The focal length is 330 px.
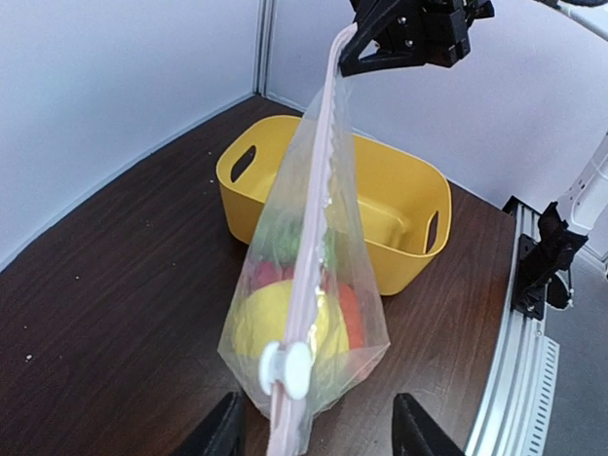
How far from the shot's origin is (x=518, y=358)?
1.288ft

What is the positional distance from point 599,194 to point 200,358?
578mm

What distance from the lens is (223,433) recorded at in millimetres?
71

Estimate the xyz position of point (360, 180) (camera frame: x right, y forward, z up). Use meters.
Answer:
(0.094, 0.541, 0.080)

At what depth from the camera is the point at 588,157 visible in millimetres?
496

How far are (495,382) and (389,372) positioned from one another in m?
0.164

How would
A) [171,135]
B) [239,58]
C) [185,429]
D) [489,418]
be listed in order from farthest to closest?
[239,58], [171,135], [489,418], [185,429]

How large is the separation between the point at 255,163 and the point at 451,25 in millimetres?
376

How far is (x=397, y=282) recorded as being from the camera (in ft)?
1.256

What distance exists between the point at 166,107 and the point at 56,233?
330 millimetres

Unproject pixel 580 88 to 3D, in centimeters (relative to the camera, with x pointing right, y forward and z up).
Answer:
(53.0, 43.7, 27.9)

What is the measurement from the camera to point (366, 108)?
2.388 feet

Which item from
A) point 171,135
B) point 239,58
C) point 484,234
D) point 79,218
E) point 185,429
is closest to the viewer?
point 185,429

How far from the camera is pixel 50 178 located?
43.8cm

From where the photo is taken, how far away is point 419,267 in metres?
0.358

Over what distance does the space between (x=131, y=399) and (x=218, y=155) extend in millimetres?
459

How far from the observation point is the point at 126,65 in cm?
47.1

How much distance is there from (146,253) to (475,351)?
19.51 inches

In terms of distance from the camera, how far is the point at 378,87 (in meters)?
0.682

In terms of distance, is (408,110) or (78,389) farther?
(408,110)

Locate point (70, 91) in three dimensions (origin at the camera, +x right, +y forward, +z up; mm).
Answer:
(-373, 402, 221)

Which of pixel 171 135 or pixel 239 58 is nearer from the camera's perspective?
pixel 171 135

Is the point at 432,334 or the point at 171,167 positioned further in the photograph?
the point at 171,167
